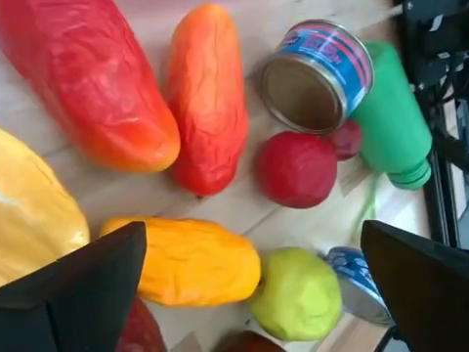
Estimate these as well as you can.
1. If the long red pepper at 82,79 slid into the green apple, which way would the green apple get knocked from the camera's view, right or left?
Right.
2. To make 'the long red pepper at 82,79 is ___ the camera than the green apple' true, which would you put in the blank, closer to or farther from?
Closer to.
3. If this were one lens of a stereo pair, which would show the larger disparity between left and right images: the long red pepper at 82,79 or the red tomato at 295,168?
The long red pepper.
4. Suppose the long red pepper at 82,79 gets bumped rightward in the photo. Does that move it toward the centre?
Yes.
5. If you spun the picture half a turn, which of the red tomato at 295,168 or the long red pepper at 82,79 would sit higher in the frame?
The red tomato.
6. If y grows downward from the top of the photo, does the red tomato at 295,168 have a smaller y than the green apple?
Yes.
